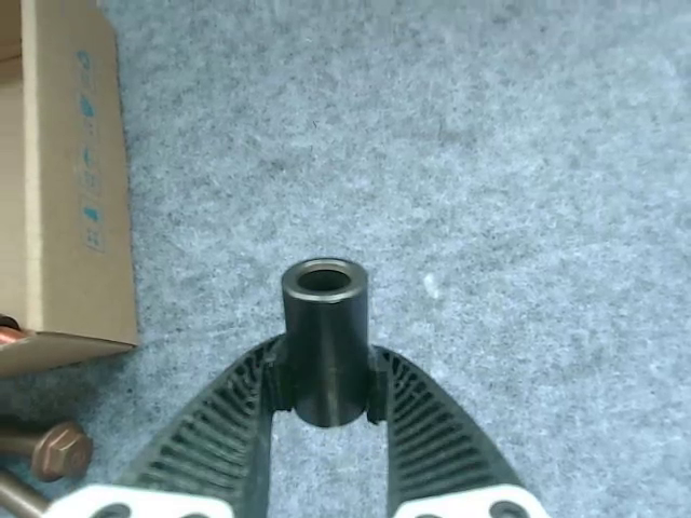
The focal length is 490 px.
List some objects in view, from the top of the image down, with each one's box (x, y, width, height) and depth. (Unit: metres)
cardboard box: [0, 0, 137, 376], 0.156 m
bronze hex bolt: [0, 421, 93, 60], 0.166 m

